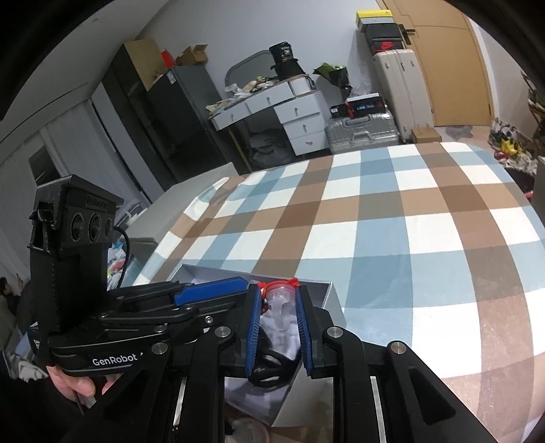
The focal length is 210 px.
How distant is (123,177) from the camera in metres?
2.54

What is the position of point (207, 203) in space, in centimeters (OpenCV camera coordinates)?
(-18.7, -8.7, 53.1)

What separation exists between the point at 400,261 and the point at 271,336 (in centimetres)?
14.5

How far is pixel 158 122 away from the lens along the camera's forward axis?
185.9cm

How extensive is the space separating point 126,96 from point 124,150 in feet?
2.79

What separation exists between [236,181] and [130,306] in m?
0.49

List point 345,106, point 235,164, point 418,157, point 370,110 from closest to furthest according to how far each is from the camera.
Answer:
point 418,157 → point 370,110 → point 345,106 → point 235,164

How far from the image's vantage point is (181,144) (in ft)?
6.26

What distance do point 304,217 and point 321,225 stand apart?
4.1 centimetres

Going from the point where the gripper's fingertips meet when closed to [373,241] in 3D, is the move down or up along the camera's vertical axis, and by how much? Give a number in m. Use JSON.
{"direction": "up", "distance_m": 0.032}

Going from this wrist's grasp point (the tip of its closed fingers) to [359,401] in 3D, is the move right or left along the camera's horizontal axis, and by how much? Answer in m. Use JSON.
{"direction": "right", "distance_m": 0.022}

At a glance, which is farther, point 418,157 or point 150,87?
point 150,87

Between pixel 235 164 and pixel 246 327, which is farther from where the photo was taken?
pixel 235 164

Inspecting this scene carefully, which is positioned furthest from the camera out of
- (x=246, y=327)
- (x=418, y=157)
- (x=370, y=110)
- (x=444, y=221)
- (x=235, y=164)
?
(x=235, y=164)

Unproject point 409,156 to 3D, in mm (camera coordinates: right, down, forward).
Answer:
(254, -154, 325)

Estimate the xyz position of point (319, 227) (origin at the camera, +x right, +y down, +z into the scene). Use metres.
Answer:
(0.057, -0.013, 0.282)

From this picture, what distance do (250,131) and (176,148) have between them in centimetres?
84.4

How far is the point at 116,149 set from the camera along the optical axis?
2.26 m

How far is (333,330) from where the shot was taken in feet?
0.26

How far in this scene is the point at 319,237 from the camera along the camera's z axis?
268mm

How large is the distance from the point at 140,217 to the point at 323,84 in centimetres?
174.0

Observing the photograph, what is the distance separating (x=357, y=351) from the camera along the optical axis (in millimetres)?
65

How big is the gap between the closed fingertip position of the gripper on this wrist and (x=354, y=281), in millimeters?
100

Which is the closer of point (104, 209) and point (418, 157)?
point (104, 209)

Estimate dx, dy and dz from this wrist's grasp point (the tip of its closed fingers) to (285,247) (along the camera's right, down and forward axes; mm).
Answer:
(9, -22, 152)

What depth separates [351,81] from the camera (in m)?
1.40

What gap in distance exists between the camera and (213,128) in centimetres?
174.7
